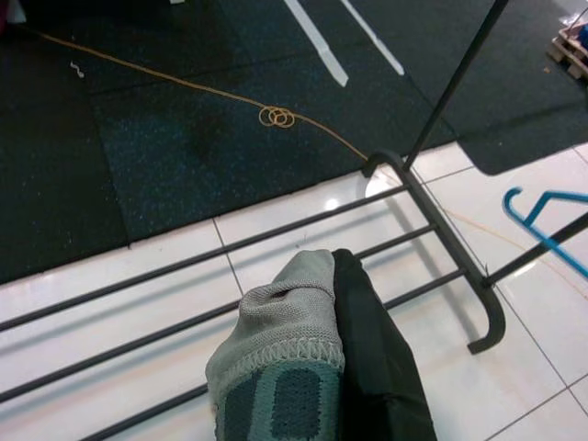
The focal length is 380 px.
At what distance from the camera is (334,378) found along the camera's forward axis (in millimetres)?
66

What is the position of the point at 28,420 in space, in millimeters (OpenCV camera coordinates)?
(-440, 327, 592)

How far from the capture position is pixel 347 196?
902mm

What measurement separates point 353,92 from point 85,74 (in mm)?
718

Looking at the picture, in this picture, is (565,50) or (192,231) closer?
(192,231)

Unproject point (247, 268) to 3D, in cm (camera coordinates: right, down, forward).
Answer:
(-11.0, 10.7, 77.7)

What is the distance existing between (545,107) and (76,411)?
1444 millimetres

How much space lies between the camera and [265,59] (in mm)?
1074

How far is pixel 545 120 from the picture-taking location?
1143mm

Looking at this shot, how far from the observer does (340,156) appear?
94.5 cm

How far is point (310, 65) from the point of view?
3.569 ft

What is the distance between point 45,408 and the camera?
60.4 centimetres

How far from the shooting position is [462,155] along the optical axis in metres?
1.027

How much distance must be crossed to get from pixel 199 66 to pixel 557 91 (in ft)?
3.735

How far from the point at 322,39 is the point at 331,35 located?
3.5 cm

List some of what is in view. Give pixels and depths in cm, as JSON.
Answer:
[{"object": "sock", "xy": [280, 359], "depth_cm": 6.7}]

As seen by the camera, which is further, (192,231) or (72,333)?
(192,231)

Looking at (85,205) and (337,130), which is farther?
(337,130)
